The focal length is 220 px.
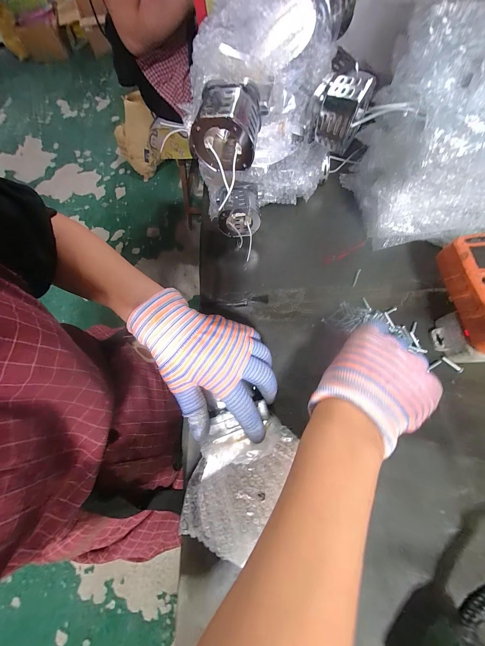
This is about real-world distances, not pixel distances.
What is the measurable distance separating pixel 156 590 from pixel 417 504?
3.521 ft

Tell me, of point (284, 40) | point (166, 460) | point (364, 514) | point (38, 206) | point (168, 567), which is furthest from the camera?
point (168, 567)

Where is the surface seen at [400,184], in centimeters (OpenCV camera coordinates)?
(17.4, -15.3, 24.8)

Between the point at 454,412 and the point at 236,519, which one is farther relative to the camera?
the point at 454,412

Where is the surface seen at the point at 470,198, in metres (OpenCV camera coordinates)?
(0.246, -0.135, 0.243)

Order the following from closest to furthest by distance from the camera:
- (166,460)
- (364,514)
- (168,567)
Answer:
1. (364,514)
2. (166,460)
3. (168,567)

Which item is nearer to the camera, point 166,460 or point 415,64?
point 415,64

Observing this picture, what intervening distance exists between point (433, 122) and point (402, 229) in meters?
0.123

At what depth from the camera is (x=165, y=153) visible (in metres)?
0.877

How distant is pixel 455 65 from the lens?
0.558 feet

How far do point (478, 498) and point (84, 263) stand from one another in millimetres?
463

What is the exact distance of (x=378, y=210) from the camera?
0.946 ft

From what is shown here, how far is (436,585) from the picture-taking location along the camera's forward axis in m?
0.197

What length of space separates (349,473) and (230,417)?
0.123 m

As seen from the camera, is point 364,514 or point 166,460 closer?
point 364,514

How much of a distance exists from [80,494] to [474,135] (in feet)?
1.541

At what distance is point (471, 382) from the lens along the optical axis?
0.255 meters

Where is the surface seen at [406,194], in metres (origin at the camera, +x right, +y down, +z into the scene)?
(0.186, -0.146, 0.254)

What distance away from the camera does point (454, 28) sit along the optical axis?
163mm

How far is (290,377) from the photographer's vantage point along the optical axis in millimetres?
271

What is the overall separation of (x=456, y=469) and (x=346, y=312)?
7.60 inches

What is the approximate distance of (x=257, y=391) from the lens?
0.787ft

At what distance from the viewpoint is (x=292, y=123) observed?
233 mm
